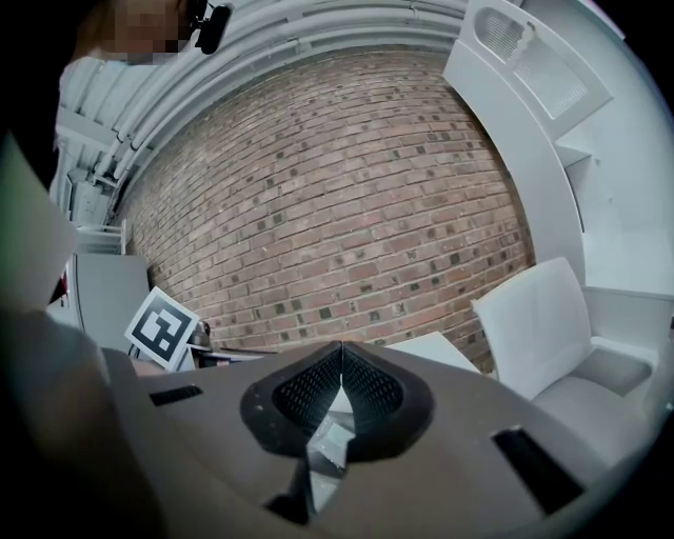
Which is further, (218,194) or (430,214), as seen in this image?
(218,194)

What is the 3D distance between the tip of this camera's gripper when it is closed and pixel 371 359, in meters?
0.037

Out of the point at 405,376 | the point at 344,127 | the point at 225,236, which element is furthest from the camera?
the point at 225,236

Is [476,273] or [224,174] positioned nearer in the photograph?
[476,273]

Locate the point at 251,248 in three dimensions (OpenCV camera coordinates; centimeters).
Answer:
(-38.0, -7.4, 62.7)

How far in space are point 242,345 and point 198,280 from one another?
1.353 ft

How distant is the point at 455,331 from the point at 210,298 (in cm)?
113.2

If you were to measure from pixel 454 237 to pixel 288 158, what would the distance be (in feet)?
2.519

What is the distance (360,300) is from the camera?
579 mm

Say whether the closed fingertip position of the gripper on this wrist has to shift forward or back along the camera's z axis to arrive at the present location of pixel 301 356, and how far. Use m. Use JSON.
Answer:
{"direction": "back", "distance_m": 0.024}

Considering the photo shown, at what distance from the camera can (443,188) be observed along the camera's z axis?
1.758ft

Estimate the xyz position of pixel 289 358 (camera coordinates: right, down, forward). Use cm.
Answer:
(-2.8, 5.2, 8.0)

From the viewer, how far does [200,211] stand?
0.665 metres

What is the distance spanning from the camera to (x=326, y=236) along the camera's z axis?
0.589 meters

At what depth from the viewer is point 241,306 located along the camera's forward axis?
63.8cm

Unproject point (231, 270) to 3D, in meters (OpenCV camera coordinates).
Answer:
(-0.494, 0.017, 0.641)

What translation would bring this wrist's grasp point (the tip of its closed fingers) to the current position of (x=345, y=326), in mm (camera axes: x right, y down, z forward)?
(30, 180, 480)

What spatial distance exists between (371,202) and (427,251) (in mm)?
277

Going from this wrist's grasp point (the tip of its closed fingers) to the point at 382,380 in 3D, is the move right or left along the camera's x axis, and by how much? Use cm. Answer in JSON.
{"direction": "right", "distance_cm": 2.8}

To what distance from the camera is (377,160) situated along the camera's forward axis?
22.17 inches

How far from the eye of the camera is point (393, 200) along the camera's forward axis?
1.837 feet

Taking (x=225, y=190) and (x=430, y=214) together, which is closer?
(x=430, y=214)

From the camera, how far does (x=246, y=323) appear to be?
2.087 feet

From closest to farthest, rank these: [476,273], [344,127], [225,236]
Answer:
[476,273] → [344,127] → [225,236]

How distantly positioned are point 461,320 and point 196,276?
4.161 feet

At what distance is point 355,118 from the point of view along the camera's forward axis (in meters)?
0.569

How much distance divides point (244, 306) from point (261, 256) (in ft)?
0.798
